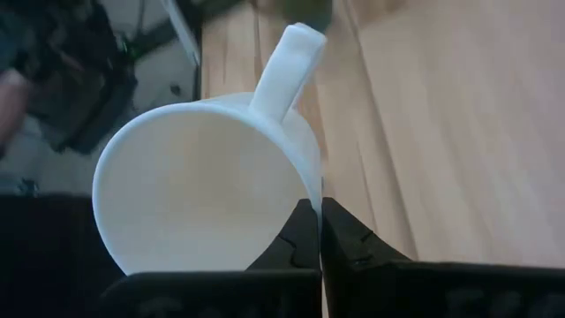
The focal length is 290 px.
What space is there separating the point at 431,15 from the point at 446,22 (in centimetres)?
2.3

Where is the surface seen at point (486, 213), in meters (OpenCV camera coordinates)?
(0.193, 0.050, 0.269)

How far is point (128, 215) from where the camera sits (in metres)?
0.12

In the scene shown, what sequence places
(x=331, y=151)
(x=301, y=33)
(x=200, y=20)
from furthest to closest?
(x=200, y=20)
(x=331, y=151)
(x=301, y=33)

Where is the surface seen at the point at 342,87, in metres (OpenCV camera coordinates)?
(0.089, -0.109, 0.430)

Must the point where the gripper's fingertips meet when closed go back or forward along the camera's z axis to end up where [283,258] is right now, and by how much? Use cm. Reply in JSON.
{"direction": "back", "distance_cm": 4.6}

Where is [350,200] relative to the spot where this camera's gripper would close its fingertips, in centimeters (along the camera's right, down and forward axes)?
(7.5, 3.3, 25.9)

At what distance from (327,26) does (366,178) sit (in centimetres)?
28.1

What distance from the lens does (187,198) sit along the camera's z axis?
5.43 inches

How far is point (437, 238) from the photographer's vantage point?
0.28 m

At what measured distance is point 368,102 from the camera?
40.1 cm

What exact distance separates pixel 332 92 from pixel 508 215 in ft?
0.88

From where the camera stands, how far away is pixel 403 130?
327mm

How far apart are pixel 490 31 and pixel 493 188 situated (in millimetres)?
180

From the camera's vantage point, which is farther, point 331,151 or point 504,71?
point 331,151

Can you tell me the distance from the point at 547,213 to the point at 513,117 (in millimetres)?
94

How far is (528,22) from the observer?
0.30 m

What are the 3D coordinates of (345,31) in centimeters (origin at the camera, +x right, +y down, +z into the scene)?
(10.1, -21.1, 46.5)

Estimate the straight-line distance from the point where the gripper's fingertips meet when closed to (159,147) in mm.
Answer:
69

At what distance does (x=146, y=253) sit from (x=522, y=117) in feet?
1.12

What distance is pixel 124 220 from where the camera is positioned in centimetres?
12.2

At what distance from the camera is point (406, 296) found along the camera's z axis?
0.129 ft

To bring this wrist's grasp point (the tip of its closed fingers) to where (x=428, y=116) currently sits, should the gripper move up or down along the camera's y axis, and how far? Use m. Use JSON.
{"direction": "up", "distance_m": 0.069}

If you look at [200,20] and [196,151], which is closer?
[196,151]

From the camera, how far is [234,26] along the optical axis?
1.973ft

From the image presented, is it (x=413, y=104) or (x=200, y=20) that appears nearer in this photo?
(x=413, y=104)

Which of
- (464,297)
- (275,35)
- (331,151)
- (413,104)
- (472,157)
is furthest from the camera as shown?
(275,35)
